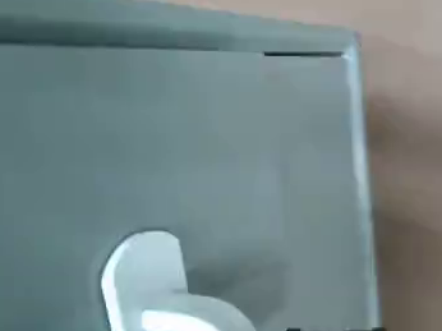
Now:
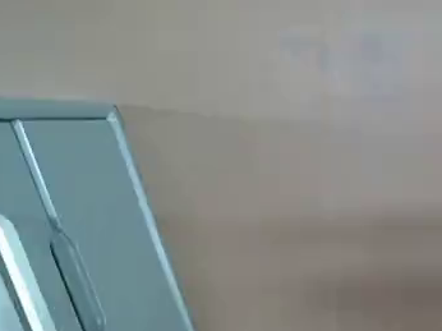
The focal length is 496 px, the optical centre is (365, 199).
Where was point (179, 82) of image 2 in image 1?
out of view
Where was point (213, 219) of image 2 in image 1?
out of view
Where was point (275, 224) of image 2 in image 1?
out of view
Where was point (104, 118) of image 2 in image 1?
[339, 53]
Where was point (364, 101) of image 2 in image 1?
out of view
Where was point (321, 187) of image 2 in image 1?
out of view
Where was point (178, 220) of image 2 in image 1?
[405, 233]
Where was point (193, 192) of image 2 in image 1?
out of view
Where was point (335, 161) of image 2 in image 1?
out of view
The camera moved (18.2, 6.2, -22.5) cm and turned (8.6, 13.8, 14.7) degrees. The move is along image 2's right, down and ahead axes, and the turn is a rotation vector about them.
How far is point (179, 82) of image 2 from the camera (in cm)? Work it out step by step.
Match in image 1: out of view, so can't triangulate
Estimated depth ~ 57.7 cm
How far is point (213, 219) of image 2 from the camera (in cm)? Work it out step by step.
Match in image 1: out of view, so can't triangulate
Estimated depth ~ 60.2 cm
